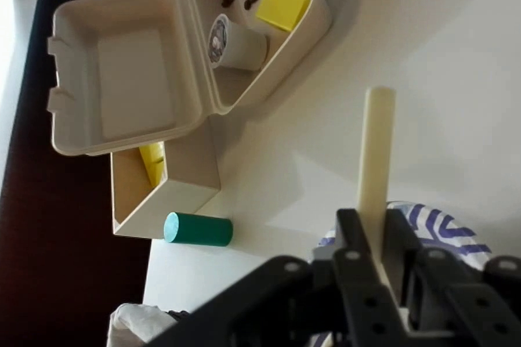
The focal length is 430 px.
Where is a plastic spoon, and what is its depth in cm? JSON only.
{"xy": [377, 143], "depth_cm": 16.1}
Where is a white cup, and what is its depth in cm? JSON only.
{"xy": [238, 44], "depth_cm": 40.2}
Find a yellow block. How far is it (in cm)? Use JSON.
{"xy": [282, 8], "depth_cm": 36.7}
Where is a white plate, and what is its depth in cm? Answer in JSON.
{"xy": [447, 228], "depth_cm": 22.8}
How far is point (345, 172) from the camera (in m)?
0.335
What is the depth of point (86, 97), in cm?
45.1
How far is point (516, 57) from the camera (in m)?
0.251
